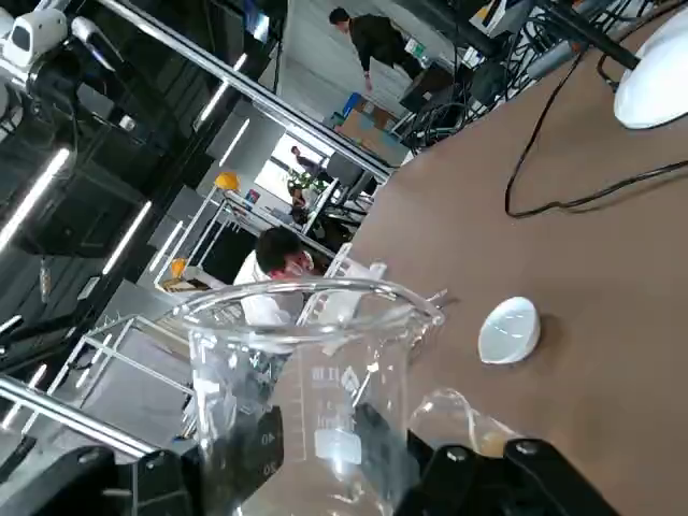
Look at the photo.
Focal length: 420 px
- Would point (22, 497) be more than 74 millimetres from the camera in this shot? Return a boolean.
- True
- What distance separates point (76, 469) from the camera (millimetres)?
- 104 millimetres.
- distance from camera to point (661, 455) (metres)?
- Point (661, 455) sits about 0.232 metres away.
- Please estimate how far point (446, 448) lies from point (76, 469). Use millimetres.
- 96 millimetres or so.
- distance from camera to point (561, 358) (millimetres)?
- Looks like 332 millimetres.
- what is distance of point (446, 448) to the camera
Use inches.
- 4.5 inches or so.
